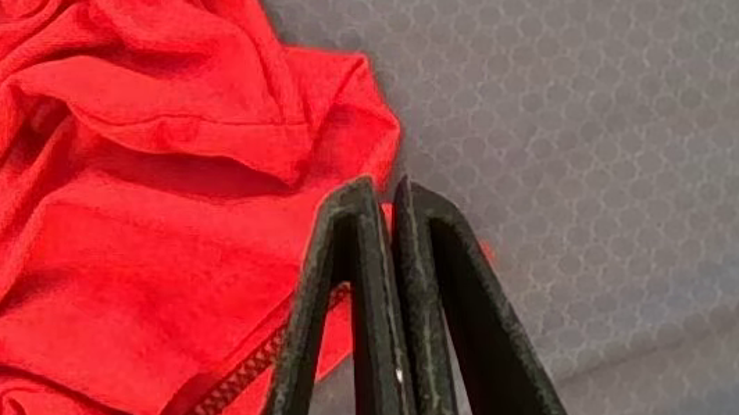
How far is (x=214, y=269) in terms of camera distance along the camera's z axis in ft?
0.847

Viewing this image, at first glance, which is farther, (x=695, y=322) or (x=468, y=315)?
(x=695, y=322)

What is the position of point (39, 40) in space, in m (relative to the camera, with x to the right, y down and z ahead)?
(-0.098, -0.049, 0.257)

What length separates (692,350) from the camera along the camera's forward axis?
0.268 m

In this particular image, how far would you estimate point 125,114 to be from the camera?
25.1 centimetres

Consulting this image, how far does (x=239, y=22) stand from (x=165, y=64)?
0.026m

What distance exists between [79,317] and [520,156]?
139mm

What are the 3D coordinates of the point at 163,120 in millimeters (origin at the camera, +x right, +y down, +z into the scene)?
(-59, -25, 249)

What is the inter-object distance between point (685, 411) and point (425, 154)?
0.107 meters

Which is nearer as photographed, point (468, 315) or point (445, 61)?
point (468, 315)

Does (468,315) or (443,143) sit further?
(443,143)

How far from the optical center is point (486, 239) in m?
0.270

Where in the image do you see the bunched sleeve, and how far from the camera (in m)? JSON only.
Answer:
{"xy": [145, 258], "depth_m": 0.259}

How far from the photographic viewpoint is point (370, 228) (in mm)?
109

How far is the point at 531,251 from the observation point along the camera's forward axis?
27.0 centimetres

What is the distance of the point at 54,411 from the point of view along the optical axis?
0.245 meters

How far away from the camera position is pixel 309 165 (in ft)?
0.865

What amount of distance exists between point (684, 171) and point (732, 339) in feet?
0.169
